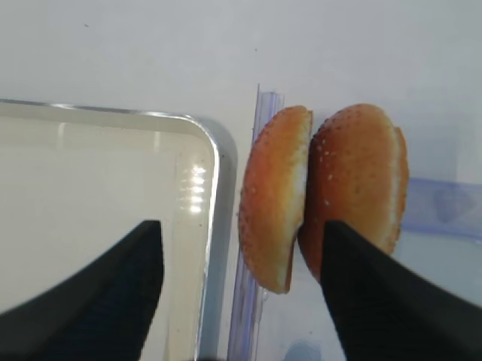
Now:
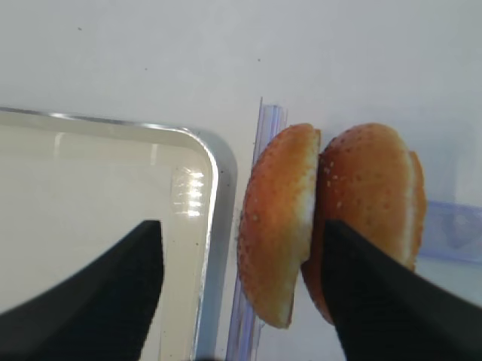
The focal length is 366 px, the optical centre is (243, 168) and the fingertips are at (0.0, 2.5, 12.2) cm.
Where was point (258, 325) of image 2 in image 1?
[261, 299]
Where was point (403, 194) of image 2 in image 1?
[388, 164]
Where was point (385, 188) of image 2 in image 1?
[371, 160]
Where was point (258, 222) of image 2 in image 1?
[256, 194]
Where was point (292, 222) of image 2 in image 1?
[287, 191]
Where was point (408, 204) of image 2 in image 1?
[393, 174]
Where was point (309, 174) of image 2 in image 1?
[302, 148]
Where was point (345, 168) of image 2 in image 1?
[335, 144]
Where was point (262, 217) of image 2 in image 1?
[259, 189]
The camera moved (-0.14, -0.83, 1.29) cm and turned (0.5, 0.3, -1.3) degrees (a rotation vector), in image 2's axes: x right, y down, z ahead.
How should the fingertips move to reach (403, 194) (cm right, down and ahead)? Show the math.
In image 1: (388, 164)
Lens distortion: small
Corrected for the turn = (388, 164) rotated by (-0.5, -0.3, 1.3) degrees = (386, 170)
Shift in y = 170 - 194 = -24 px
Pixels from centre = 170 - 168 = 2 px
Depth = (focal length × move down - pixels from centre × move ahead) / shift = (366 × (-0.83) - 2 × 1.29) / (-24) = (-303.78 - 2.58) / (-24) = -306.36 / (-24) = 12.8 cm
Right of the camera = (x - centre x) × depth / focal length = (403 - 243) × 12.8 / 366 = 5.6 cm
Down from the camera = (y - centre y) × depth / focal length = (194 - 168) × 12.8 / 366 = 0.9 cm
Offset = (right, down, depth) - fingertips = (5.6, 0.9, 12.8) - (0.0, 2.5, 12.2) = (5.6, -1.6, 0.6) cm
Between the fingers? no
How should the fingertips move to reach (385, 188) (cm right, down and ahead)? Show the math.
In image 1: (371, 160)
Lens distortion: small
Corrected for the turn = (371, 160) rotated by (-0.5, -0.3, 1.3) degrees = (369, 166)
Shift in y = 166 - 188 = -22 px
Pixels from centre = 166 - 168 = -2 px
Depth = (focal length × move down - pixels from centre × move ahead) / shift = (366 × (-0.83) - (-2) × 1.29) / (-22) = (-303.78 - (-2.58)) / (-22) = -301.2 / (-22) = 13.7 cm
Right of the camera = (x - centre x) × depth / focal length = (385 - 243) × 13.7 / 366 = 5.3 cm
Down from the camera = (y - centre y) × depth / focal length = (188 - 168) × 13.7 / 366 = 0.7 cm
Offset = (right, down, depth) - fingertips = (5.3, 0.7, 13.7) - (0.0, 2.5, 12.2) = (5.3, -1.8, 1.5) cm
Between the fingers? no
